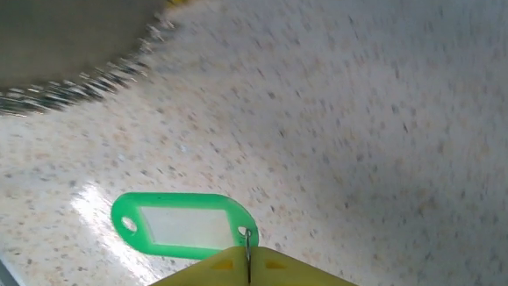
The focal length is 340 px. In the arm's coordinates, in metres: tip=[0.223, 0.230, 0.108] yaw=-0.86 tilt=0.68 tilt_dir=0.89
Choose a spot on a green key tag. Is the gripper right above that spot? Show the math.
Green key tag: at (192, 225)
Where the gripper would land: (276, 237)
Error right in the picture ≈ -0.016 m
Error up in the picture ≈ 0.012 m
Picture right, in the arm's axes = (cos(yaw), sin(yaw)) = (cos(-0.86), sin(-0.86)) = (0.652, -0.758)
Picture up, in the arm's axes = (-sin(yaw), cos(yaw)) = (0.758, 0.652)
Move = error right × picture right + error up × picture up = -0.016 × (0.652, -0.758) + 0.012 × (0.758, 0.652) = (-0.001, 0.020) m
New position = tip + move = (0.223, 0.230) + (-0.001, 0.020) = (0.222, 0.250) m
Length of the move = √((-0.001)² + 0.020²) = 0.02002 m
Lined up (within 0.02 m)? 0.02002 ≥ 0.02, so no
